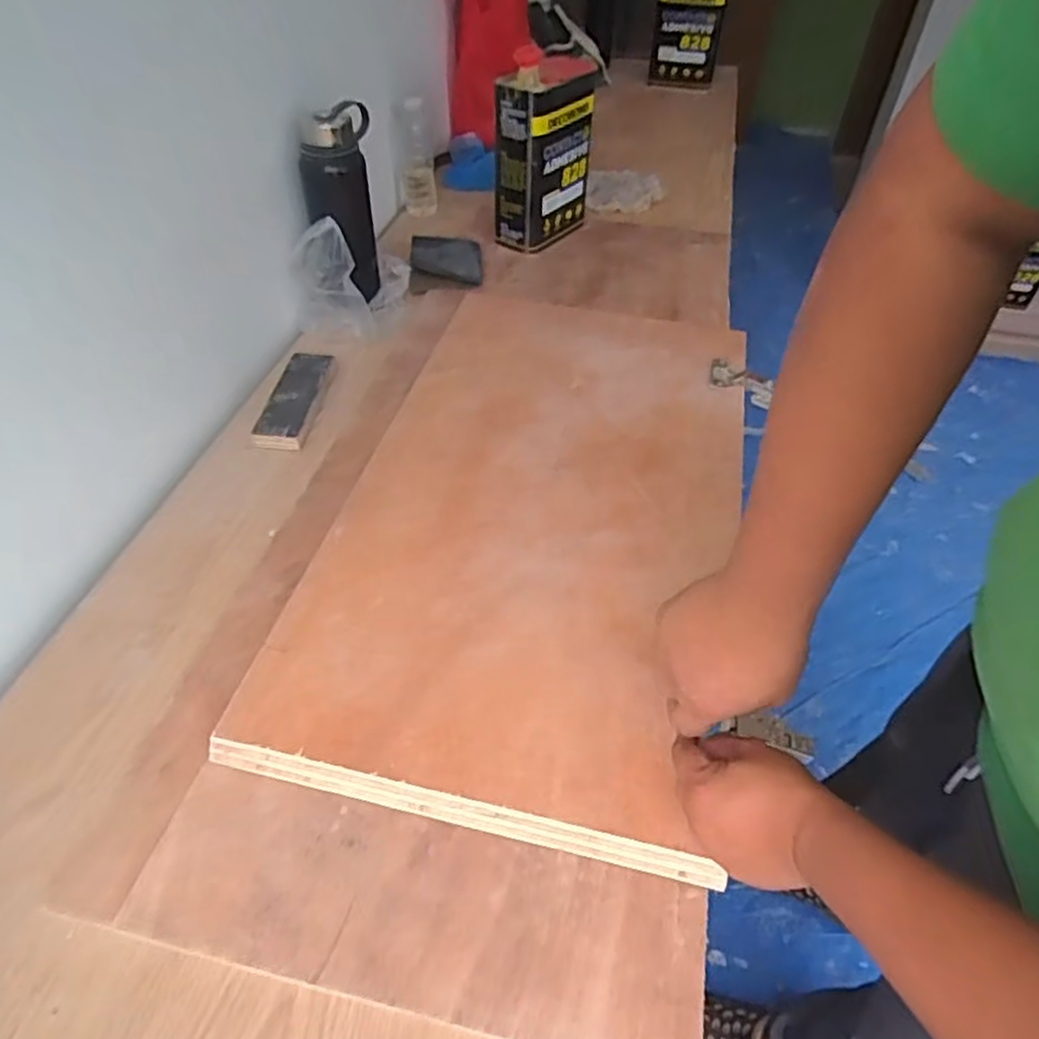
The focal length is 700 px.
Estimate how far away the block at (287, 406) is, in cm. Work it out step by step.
Opposite edges: (319, 354), (271, 448)
Physical span: about 13.5 cm
Span in the image = sqrt((319 - 271)^2 + (448 - 354)^2) = 106 px
Distance = focal length * physical span / span in the image = 700 * 13.5 / 106 = 89.2 cm
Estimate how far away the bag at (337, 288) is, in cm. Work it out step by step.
Opposite edges: (292, 270), (411, 270)
Physical span: about 16.8 cm
Span in the image = 411 - 292 = 119 px
Distance = focal length * physical span / span in the image = 700 * 16.8 / 119 = 98.8 cm
